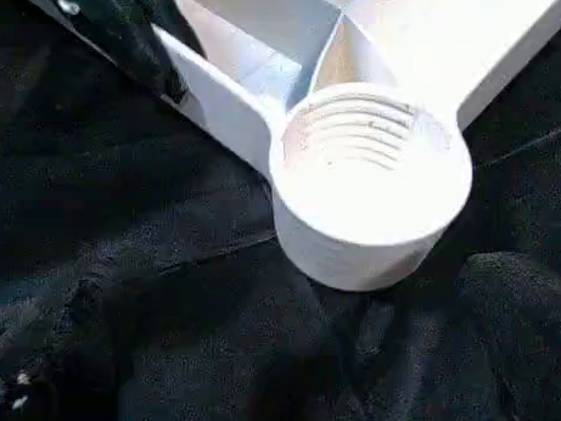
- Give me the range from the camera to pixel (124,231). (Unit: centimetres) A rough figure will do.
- ~16 cm
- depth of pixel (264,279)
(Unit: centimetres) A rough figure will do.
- ~15 cm
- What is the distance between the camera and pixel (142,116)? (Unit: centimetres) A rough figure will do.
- ~19 cm
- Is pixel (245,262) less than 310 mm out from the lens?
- Yep
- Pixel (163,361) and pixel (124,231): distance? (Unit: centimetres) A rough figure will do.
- ~5 cm
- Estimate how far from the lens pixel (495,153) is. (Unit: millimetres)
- ~173 mm
